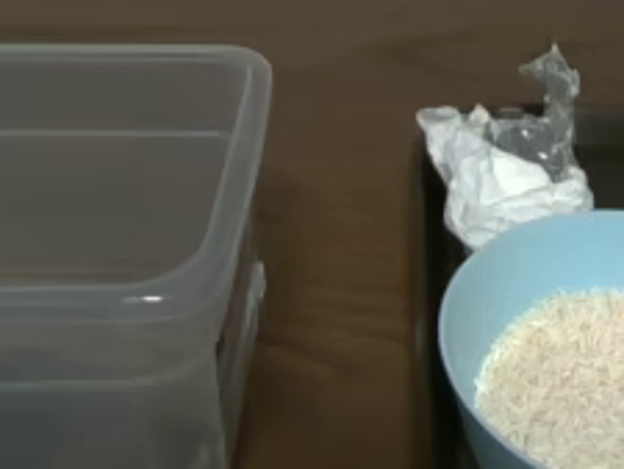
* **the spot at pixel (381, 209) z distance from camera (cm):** 39.9
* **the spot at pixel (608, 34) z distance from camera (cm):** 52.8
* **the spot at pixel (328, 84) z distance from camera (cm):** 49.1
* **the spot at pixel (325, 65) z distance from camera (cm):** 50.9
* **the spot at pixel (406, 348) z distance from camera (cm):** 33.3
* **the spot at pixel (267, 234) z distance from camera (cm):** 39.1
